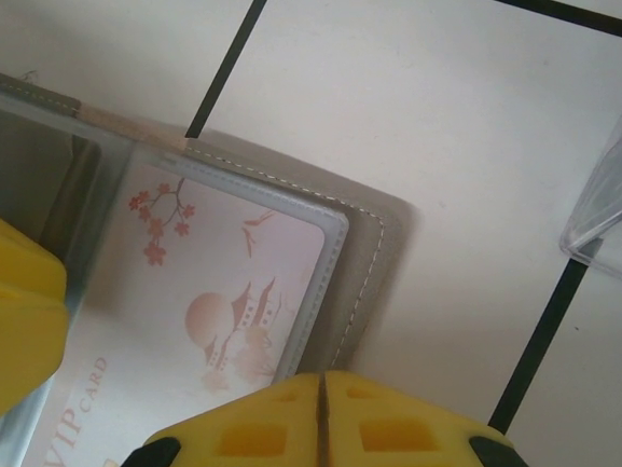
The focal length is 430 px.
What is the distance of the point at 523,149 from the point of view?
96 millimetres

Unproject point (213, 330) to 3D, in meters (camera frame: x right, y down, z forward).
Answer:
(-0.022, 0.022, 0.098)

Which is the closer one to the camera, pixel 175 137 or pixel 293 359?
pixel 293 359

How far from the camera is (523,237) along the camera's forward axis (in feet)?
0.306

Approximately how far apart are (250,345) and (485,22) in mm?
94

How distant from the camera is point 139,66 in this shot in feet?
0.409

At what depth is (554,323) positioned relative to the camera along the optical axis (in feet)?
0.294

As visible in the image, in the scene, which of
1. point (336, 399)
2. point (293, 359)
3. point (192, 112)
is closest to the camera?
point (336, 399)

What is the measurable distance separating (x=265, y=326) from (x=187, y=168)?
1.68 inches

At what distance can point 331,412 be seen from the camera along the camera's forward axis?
0.071 meters

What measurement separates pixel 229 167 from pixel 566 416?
0.094 metres

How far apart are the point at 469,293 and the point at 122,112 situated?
10.7cm

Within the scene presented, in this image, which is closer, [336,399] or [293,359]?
[336,399]

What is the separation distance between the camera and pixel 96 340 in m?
0.104

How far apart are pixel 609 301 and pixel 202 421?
0.084 meters

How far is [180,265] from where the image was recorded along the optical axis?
10.2cm

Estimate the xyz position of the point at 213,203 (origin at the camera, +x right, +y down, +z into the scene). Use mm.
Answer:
(-23, -7, 101)

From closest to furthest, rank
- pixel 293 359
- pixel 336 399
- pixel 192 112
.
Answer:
pixel 336 399
pixel 293 359
pixel 192 112

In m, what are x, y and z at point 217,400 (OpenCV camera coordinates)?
(-0.021, 0.038, 0.097)

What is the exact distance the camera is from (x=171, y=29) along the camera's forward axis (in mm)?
124

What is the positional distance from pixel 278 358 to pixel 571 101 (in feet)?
0.287

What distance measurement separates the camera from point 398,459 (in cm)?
5.8
